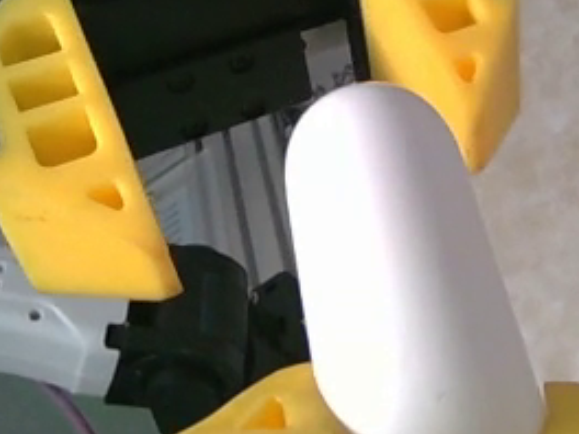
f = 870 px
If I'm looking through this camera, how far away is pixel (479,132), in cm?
16.2
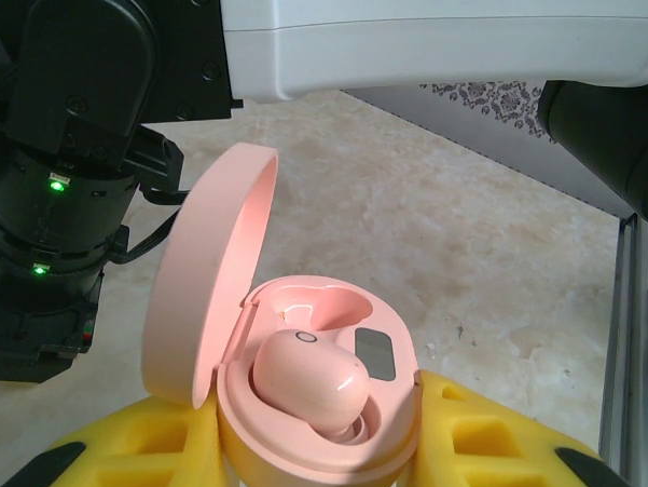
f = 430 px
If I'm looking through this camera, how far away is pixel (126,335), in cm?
31.7
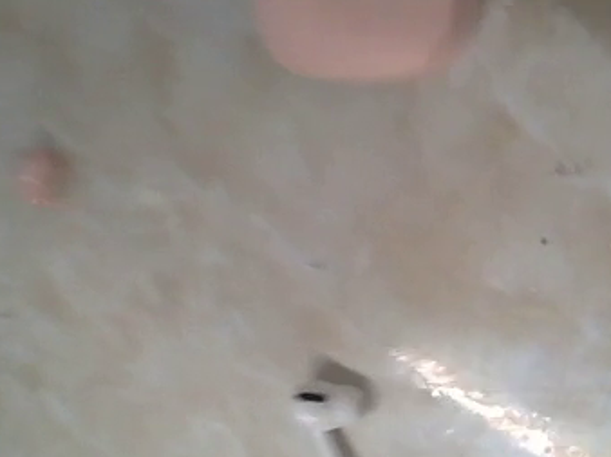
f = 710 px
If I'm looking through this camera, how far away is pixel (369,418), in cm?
22.3
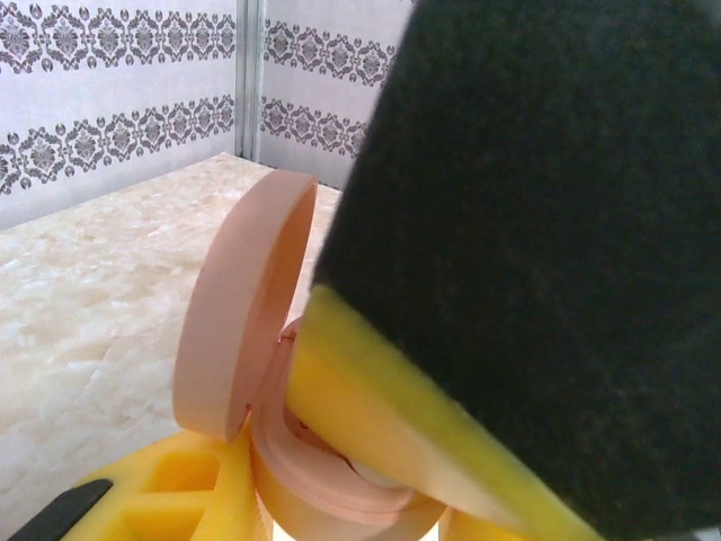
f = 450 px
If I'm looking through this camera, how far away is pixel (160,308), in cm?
45.7
